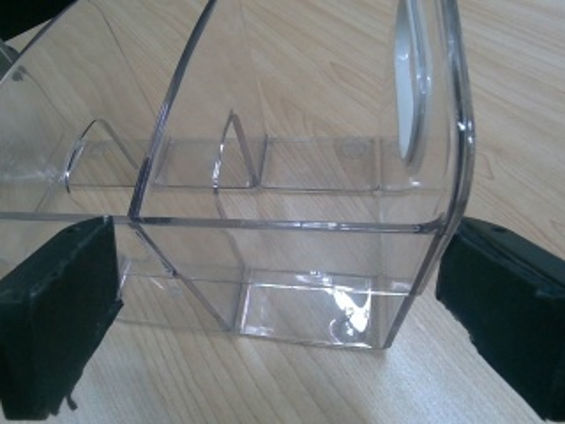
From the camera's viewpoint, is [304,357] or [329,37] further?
[329,37]

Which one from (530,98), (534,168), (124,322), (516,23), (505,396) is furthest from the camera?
(516,23)

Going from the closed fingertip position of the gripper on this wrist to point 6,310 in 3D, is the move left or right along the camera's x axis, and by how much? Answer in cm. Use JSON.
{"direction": "left", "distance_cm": 4.1}

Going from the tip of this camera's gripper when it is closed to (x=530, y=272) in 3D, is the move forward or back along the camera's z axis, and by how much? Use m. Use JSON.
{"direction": "back", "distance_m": 0.042}

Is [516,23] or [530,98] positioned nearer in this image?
[530,98]

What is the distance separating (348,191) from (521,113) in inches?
5.01

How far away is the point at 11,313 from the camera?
0.184 ft

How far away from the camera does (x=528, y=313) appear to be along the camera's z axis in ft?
0.227

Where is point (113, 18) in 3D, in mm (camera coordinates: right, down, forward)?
(-194, -222, 421)

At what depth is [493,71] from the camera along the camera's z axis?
291 mm

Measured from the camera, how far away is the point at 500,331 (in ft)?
0.251

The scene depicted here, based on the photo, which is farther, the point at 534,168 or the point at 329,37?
the point at 329,37

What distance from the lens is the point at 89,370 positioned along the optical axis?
0.203 metres

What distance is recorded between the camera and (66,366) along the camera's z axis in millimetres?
67

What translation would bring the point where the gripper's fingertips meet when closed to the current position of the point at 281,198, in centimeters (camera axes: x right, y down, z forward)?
(0.1, -1.5, 14.0)

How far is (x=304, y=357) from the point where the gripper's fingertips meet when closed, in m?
0.108

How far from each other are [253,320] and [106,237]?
0.138 meters

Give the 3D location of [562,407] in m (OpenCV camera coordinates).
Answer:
(0.044, 0.031, 0.066)

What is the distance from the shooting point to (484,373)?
0.185 m

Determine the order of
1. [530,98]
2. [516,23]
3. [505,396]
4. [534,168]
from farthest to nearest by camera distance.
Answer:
[516,23] → [530,98] → [534,168] → [505,396]

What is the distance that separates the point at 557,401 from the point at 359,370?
0.438ft

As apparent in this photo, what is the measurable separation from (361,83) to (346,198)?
10.9 cm

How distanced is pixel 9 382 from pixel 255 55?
13.05 inches

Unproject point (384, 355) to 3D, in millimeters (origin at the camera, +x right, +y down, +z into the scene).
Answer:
(49, 70, 193)

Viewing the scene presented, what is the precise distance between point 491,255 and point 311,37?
0.314 m

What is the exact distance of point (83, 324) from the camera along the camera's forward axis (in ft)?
0.240

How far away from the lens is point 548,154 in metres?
0.247
